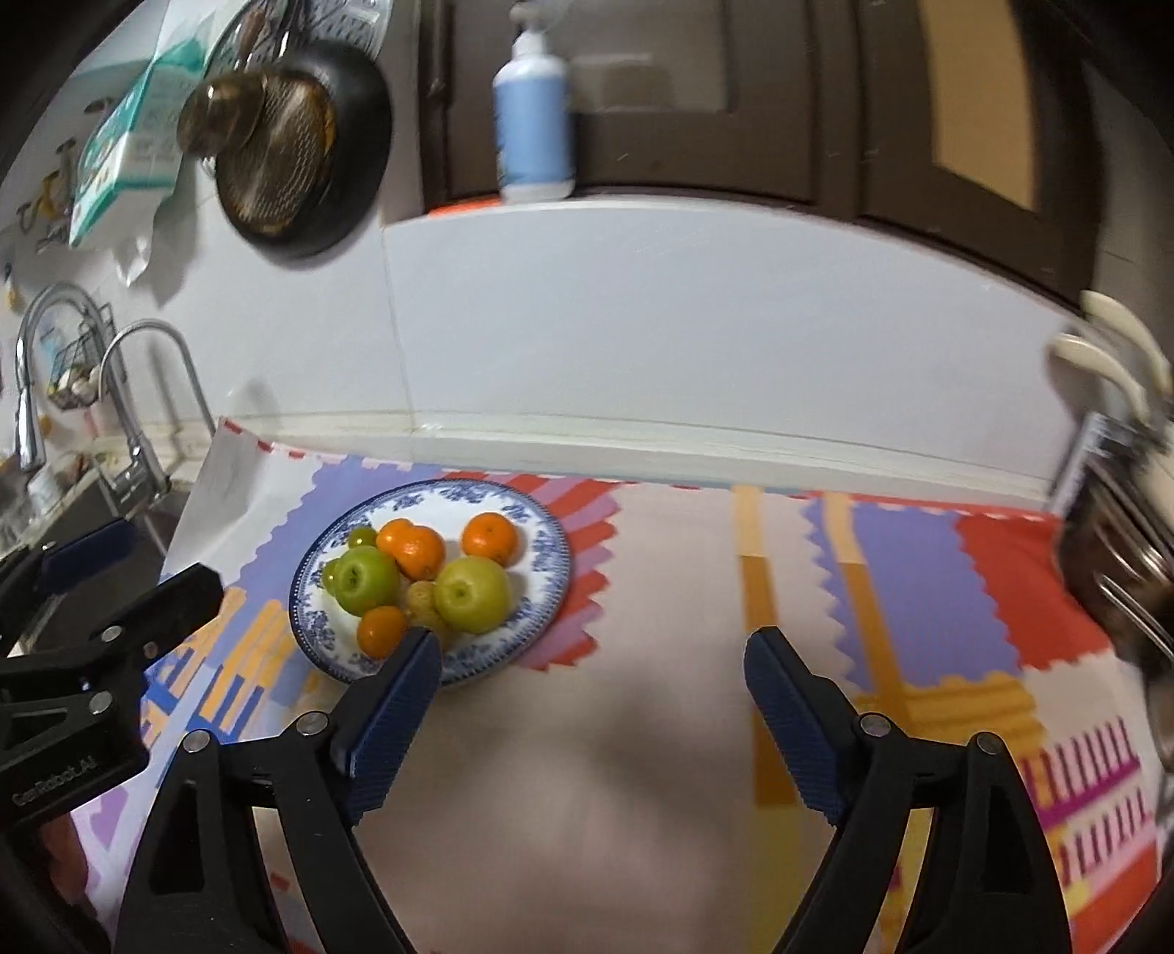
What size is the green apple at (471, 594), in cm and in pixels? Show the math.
Physical span ~ 4.8 cm
Edges: (464, 556), (479, 633)
Span in the image = sqrt((479 - 464)**2 + (633 - 556)**2) = 78 px
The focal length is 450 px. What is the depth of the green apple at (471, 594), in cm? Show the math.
Depth = focal length * physical span / span in the image = 450 * 4.8 / 78 = 27.7 cm
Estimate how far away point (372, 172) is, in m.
0.26
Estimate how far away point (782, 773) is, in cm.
19.9
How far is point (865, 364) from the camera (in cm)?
31.3
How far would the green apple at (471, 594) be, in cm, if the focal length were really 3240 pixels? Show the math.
Depth = focal length * physical span / span in the image = 3240 * 4.8 / 78 = 199.4 cm
